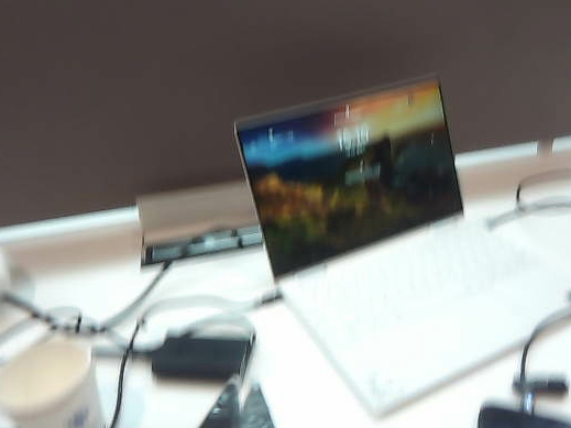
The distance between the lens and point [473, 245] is 64 centimeters.
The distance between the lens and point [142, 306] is 60 centimeters.
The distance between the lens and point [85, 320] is 58 centimeters.
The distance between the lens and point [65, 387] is 40 centimeters.
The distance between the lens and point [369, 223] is 65 centimeters.
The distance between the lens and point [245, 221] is 74 centimeters.
